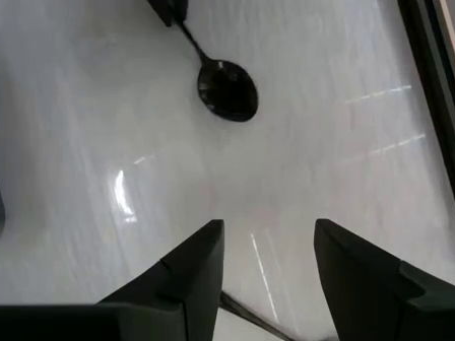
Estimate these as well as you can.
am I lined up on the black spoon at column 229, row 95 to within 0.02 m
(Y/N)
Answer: N
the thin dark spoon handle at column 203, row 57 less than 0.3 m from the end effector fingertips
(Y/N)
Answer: Y
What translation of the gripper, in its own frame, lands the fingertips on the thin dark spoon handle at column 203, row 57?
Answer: Go 4.3 cm to the left, 5.6 cm up and 16.8 cm forward.
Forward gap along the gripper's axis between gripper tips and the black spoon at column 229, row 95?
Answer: I'd say 15.1 cm.
